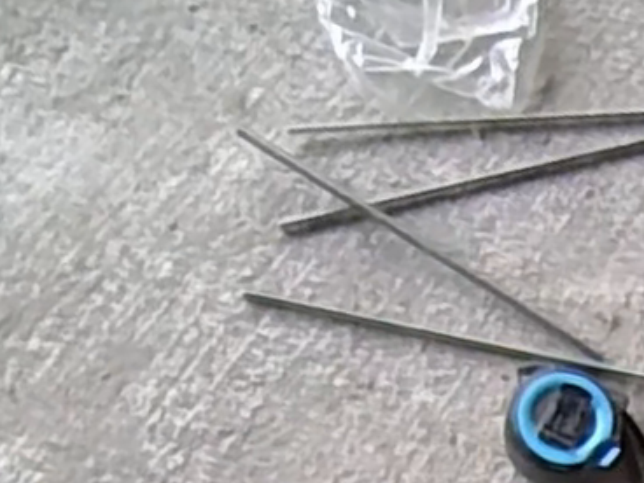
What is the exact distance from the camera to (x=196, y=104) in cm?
77.6

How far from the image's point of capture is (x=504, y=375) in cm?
67.2

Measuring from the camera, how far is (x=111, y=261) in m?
0.730

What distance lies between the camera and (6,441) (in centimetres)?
68.1

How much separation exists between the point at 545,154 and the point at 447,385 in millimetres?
165

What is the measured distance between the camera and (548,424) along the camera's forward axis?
61.4 centimetres

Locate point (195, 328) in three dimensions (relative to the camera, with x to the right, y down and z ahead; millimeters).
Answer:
(-73, 51, 705)

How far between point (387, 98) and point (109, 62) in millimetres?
184

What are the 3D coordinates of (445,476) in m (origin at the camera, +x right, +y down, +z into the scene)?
(0.068, 0.129, 0.649)

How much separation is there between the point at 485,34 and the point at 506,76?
0.116 feet

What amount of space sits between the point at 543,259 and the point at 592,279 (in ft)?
0.102

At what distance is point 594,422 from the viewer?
0.613 meters

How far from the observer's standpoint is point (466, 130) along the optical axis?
0.750 meters

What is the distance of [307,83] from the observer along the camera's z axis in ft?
2.561

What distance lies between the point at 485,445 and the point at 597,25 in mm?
301

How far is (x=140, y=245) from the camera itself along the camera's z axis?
0.734 metres

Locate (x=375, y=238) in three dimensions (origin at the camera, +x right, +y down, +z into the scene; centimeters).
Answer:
(3.3, -0.2, 71.7)
